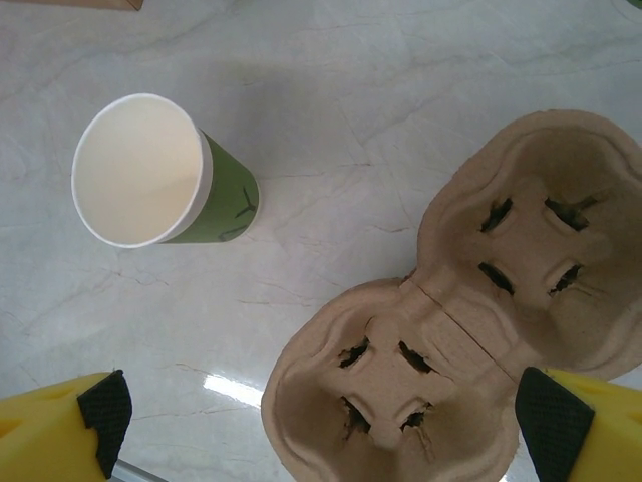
> Taking error as where the robot ended minus where it should be, in image x increasing rightward: if it should be at the lidless green cup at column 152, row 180 but ended at the brown pulp cup carrier, is the error negative or positive?
Positive
> Which horizontal direction in the camera image points from the lidless green cup toward the brown pulp cup carrier: right or left?
Right
> Sweeping upward from the bottom border of the picture, would the brown pulp cup carrier be reached after the lidless green cup?
No
> Reading the image from its top edge downward, does the lidless green cup come before the brown pulp cup carrier?
Yes
